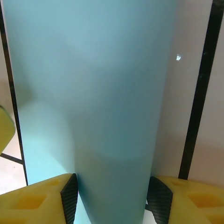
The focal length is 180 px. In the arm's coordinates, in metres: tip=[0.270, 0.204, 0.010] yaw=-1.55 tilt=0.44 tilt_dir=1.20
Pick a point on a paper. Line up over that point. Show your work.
Paper: pixel (103, 93)
Where the gripper would land: (116, 181)
Offset right in the image ~ -0.003 m
Offset up in the image ~ 0.046 m
Image right, in the arm's axes = (cos(yaw), sin(yaw)) = (cos(-1.55), sin(-1.55)) = (0.021, -1.000)
Image up, in the arm's axes = (-sin(yaw), cos(yaw)) = (1.000, 0.021)
Move = offset right * image right + offset up * image up = -0.003 * (0.021, -1.000) + 0.046 * (1.000, 0.021) = (0.046, 0.004) m
New position = tip + move = (0.270, 0.204) + (0.046, 0.004) = (0.316, 0.208) m
Distance to move = sqrt(0.046**2 + 0.004**2) = 0.046 m
Lined up before moving (within 0.02 m)? 0.046 >= 0.02, so no
